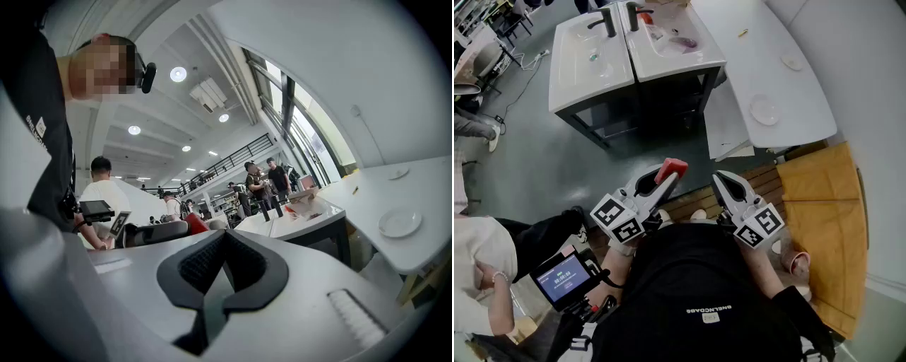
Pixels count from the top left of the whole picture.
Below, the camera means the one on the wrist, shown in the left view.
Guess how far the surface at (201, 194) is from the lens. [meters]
6.02

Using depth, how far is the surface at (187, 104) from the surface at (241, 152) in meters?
3.31

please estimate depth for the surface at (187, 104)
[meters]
3.64

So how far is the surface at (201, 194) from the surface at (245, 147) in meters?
3.56

